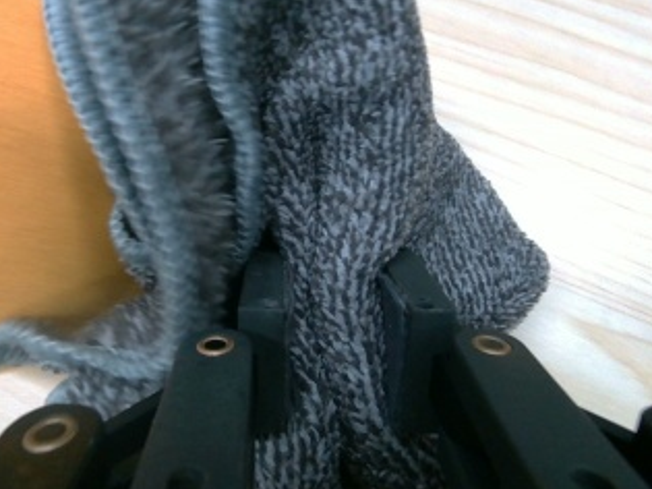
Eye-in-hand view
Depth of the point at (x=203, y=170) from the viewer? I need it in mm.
78 mm
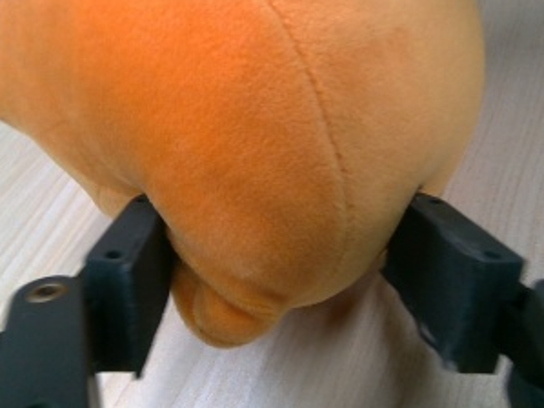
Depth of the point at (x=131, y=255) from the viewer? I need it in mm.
67 mm
